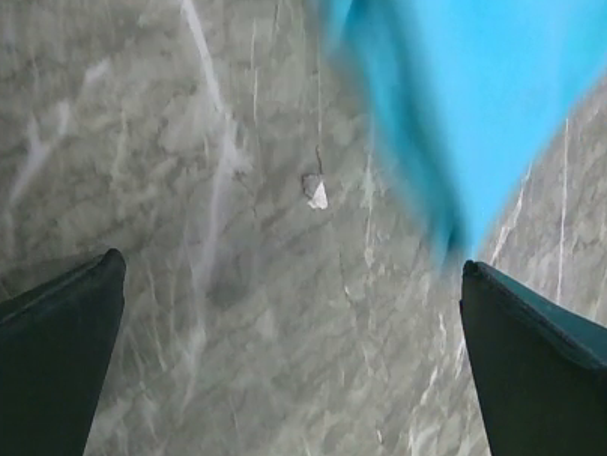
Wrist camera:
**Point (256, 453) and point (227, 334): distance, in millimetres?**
around 44 mm

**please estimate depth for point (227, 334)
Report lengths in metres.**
around 0.183 m

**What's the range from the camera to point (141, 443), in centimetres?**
around 16.6 cm

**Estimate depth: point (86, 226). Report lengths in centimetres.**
around 14.9 cm

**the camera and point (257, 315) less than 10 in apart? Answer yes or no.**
yes

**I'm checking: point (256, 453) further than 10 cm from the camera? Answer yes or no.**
yes

